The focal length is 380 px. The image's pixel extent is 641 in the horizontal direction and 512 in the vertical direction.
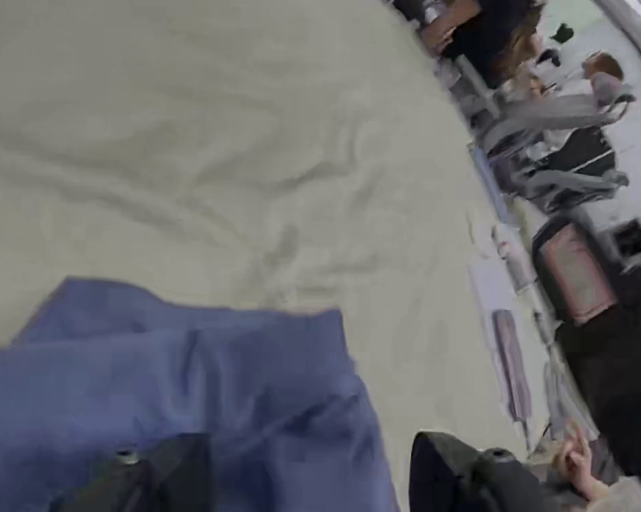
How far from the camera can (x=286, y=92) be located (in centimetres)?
36.0

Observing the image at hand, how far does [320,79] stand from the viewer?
42.5 centimetres

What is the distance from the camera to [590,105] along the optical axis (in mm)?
1135

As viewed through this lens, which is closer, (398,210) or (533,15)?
(398,210)

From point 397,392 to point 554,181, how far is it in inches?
78.99

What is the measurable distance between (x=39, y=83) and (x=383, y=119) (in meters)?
0.427

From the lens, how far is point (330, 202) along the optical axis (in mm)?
336

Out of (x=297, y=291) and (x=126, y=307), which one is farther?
(x=297, y=291)

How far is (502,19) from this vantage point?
1.032 metres

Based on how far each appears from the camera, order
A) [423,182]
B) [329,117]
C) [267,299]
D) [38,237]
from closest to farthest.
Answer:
[38,237] → [267,299] → [329,117] → [423,182]

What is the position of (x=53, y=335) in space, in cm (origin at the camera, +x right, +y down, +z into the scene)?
(-11.5, 3.4, 13.7)

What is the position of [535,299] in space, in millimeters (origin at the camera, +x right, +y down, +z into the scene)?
(449, 88, 720)

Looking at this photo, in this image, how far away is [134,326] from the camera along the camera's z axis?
0.166 meters

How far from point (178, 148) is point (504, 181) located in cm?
201.4

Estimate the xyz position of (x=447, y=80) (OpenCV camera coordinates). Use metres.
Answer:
(0.382, -0.526, 1.041)

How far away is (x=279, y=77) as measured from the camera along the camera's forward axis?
0.362 m

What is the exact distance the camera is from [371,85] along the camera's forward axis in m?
0.536

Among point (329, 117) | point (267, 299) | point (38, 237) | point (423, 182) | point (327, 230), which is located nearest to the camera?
point (38, 237)

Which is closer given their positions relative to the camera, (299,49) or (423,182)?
(299,49)

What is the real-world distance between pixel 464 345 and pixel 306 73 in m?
0.359

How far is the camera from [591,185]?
5.593 ft

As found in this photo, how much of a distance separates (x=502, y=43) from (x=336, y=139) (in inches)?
43.16

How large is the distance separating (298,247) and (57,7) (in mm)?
265
